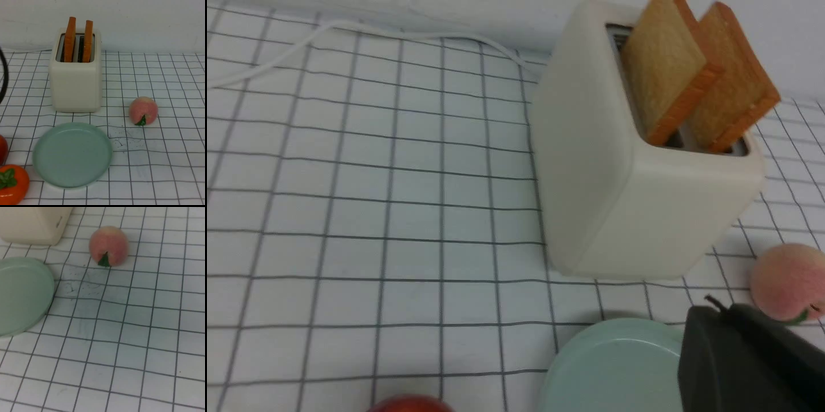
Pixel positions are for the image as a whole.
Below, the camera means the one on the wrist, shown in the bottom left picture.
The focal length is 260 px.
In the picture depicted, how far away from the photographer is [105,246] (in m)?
0.473

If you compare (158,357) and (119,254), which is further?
(119,254)

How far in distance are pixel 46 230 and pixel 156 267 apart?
0.225m

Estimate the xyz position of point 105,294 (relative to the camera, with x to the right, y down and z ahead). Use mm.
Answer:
(7, -29, 492)

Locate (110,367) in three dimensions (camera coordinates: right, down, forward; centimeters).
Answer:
(1.3, 9.4, 41.3)

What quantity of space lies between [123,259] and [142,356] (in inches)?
7.83

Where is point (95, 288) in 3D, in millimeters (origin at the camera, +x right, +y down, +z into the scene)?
(-14, -40, 503)

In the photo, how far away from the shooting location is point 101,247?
476 millimetres

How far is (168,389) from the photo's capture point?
37.8 centimetres

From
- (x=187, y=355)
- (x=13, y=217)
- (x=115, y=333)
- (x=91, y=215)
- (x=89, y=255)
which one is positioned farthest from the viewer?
(x=91, y=215)

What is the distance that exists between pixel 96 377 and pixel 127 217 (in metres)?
0.379

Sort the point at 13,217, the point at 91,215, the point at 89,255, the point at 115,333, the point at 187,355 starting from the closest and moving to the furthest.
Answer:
the point at 187,355 → the point at 115,333 → the point at 13,217 → the point at 89,255 → the point at 91,215

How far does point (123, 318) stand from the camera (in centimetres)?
45.8

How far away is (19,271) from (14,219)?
105 millimetres

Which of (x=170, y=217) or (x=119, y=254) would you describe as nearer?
(x=119, y=254)

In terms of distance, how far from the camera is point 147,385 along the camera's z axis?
0.387 m

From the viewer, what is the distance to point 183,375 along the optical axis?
0.384 meters

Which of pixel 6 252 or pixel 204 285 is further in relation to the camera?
pixel 6 252

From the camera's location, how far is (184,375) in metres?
0.384

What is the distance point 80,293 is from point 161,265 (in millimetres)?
169

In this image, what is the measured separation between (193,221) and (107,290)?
0.823 feet

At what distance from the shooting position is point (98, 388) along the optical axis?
0.400m

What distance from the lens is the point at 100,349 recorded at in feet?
1.423
